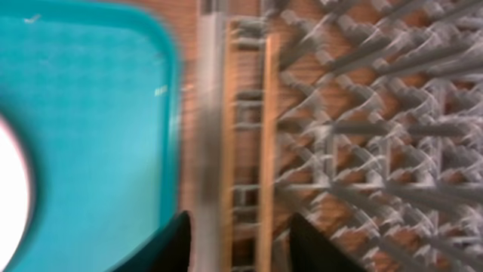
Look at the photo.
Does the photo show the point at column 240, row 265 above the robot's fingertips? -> no
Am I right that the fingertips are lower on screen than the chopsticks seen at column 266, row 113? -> yes
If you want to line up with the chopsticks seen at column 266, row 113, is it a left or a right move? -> right
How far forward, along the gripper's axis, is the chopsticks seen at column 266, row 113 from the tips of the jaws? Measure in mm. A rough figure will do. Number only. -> 127
